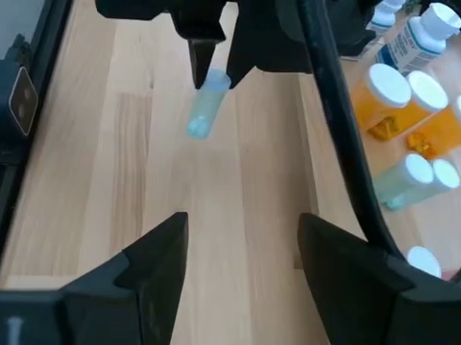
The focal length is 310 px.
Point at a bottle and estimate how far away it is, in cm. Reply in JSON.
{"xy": [417, 46], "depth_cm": 35.6}
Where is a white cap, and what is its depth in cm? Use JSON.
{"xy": [385, 80], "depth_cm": 27.5}
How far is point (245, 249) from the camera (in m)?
0.285
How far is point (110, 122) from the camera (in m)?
0.301
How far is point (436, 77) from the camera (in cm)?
53.0
